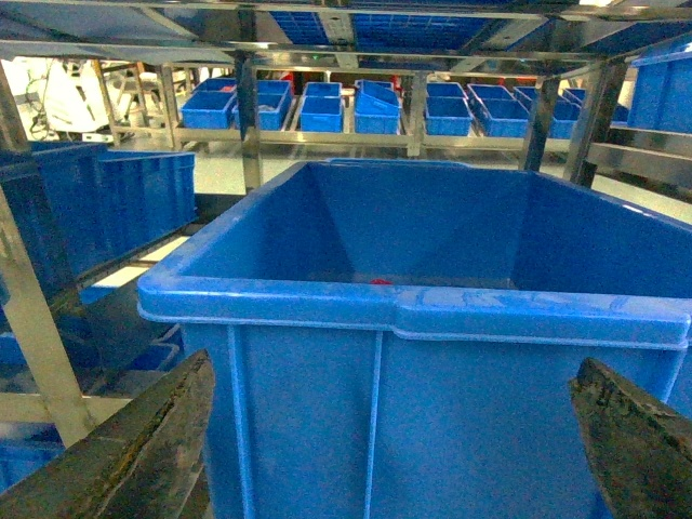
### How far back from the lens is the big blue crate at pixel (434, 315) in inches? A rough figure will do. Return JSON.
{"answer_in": 7}

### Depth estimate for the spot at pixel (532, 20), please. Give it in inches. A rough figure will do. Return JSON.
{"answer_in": 20}

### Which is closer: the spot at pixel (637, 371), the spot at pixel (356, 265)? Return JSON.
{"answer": "spot at pixel (637, 371)"}

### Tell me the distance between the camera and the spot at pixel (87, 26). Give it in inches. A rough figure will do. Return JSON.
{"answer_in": 23}

